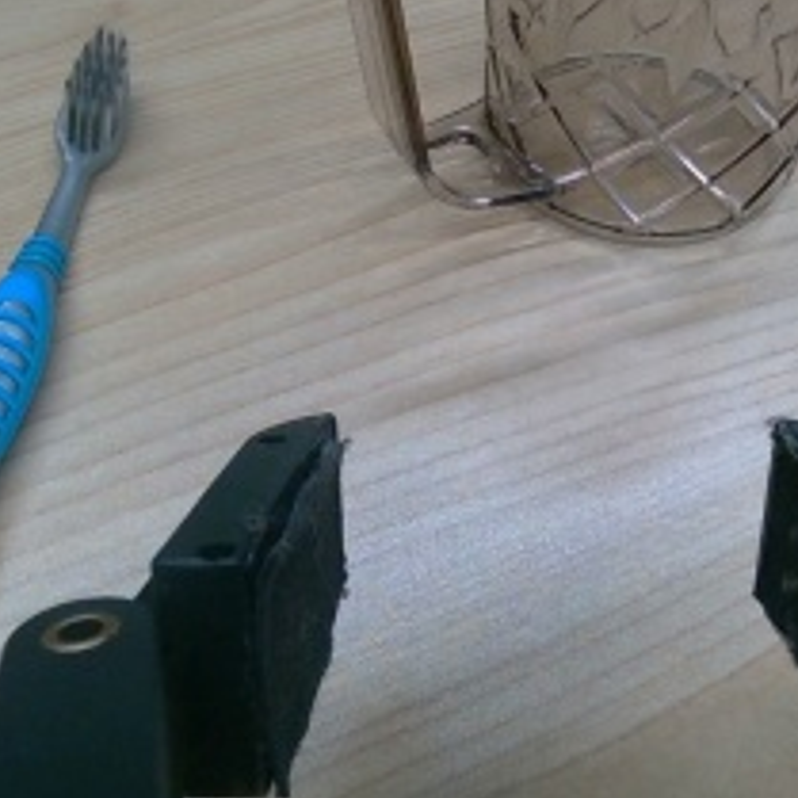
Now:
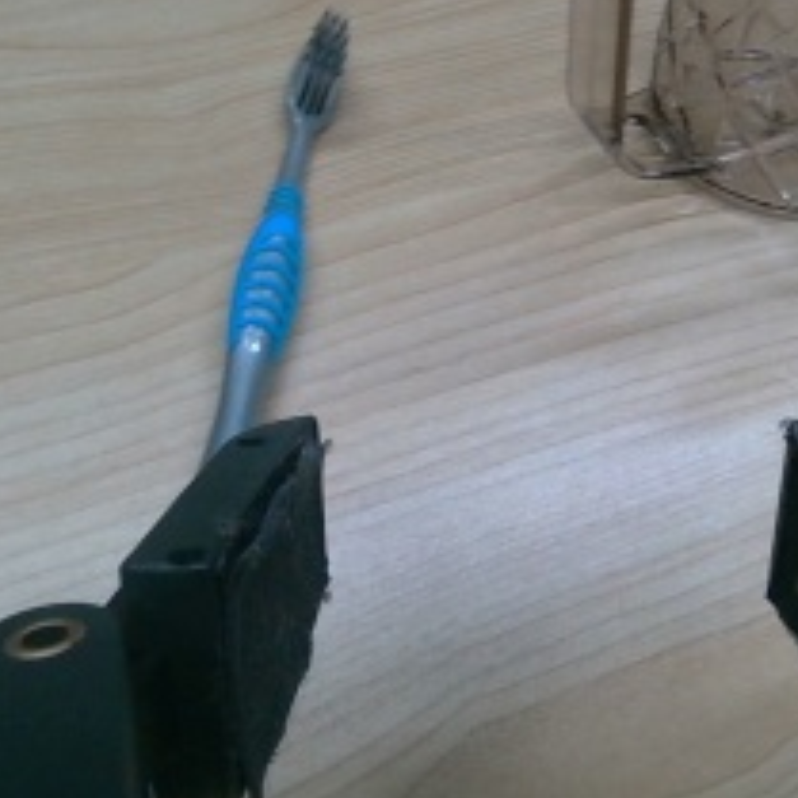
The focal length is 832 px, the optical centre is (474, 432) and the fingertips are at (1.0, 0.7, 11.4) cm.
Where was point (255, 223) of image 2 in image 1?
out of view
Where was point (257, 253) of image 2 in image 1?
out of view
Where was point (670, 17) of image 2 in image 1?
[490, 24]
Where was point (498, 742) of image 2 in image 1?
out of view
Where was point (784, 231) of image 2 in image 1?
[641, 259]
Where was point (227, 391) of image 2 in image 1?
out of view
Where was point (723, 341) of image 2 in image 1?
[561, 399]
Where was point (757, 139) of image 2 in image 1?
[598, 155]
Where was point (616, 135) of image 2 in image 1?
[420, 161]
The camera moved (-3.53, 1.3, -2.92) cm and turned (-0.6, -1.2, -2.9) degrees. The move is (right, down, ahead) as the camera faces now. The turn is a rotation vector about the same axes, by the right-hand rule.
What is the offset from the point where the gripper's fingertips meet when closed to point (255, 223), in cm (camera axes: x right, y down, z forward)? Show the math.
In image 1: out of view, so can't triangulate
Depth by eye ~ 19.4 cm
Right of the camera = (x - centre x) * depth / focal length = (255 - 474) * 19.4 / 832 = -5.1 cm
Down from the camera = (y - centre y) * depth / focal length = (223 - 432) * 19.4 / 832 = -4.9 cm
From the fingertips = (right, down, depth) - fingertips = (-5.1, -4.9, 19.4) - (1.0, 0.7, 11.4) = (-6.1, -5.6, 8.0) cm
Between the fingers? no
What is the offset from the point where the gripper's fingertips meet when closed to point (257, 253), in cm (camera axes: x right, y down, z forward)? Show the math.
In image 1: out of view, so can't triangulate
Depth by eye ~ 17.2 cm
Right of the camera = (x - centre x) * depth / focal length = (257 - 474) * 17.2 / 832 = -4.5 cm
Down from the camera = (y - centre y) * depth / focal length = (253 - 432) * 17.2 / 832 = -3.7 cm
From the fingertips = (right, down, depth) - fingertips = (-4.5, -3.7, 17.2) - (1.0, 0.7, 11.4) = (-5.5, -4.4, 5.8) cm
Between the fingers? no
